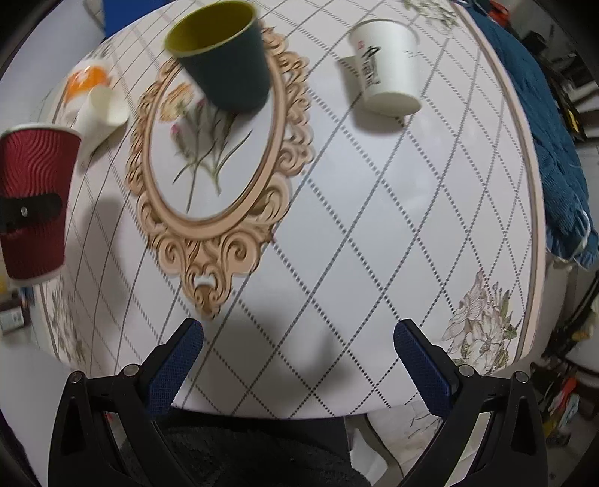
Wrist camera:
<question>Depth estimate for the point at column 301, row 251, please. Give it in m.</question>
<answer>0.196</answer>
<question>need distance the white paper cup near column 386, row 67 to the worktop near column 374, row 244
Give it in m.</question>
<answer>0.154</answer>
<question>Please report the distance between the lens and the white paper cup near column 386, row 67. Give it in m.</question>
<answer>0.130</answer>
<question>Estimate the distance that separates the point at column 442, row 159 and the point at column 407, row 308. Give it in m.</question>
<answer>0.152</answer>
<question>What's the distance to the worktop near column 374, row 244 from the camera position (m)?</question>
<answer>0.192</answer>
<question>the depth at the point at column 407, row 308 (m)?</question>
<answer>0.195</answer>
